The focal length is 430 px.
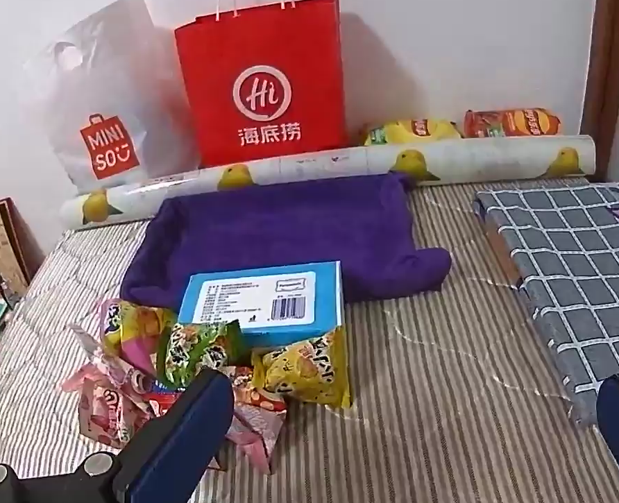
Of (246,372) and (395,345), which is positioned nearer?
(246,372)

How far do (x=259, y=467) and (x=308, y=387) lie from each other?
80mm

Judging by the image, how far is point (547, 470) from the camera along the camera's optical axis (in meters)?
0.26

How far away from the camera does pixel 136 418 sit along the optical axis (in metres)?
0.36

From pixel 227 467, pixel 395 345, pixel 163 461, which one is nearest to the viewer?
pixel 163 461

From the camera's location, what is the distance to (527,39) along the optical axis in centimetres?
60.3

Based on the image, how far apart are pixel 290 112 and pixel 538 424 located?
50.3 centimetres

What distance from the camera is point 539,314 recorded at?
1.206 ft

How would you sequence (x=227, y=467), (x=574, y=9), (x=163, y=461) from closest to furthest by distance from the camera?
(x=163, y=461) < (x=227, y=467) < (x=574, y=9)

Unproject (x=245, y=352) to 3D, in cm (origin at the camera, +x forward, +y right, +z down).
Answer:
(35.4, -5.7, 8.4)

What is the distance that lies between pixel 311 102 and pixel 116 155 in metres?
0.32

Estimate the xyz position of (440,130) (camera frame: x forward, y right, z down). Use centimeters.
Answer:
(64.9, 20.5, -19.8)

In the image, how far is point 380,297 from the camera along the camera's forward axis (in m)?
0.44

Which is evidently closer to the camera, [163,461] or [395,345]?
[163,461]

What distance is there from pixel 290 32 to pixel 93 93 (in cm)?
30.1

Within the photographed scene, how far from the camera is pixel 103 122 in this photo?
1.902ft

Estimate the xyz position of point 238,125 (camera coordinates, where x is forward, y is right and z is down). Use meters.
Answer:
(0.612, -0.111, -0.183)

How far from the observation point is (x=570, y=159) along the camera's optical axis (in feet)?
1.79

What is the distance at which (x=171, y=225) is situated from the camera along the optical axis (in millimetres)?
584

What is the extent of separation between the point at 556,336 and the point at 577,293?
0.07 m

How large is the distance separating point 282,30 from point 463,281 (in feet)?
1.31

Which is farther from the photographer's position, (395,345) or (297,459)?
(395,345)

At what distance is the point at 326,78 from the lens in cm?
56.0
